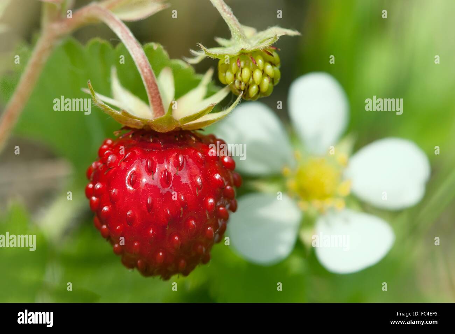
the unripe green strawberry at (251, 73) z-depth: 5.3 centimetres.
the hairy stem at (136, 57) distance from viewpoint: 5.4 centimetres.
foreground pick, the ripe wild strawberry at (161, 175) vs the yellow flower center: The ripe wild strawberry.
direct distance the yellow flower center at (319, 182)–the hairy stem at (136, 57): 2.6 centimetres.
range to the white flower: 7.3 centimetres.
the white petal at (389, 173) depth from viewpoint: 7.2 centimetres.
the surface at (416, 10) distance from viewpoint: 8.3 centimetres.
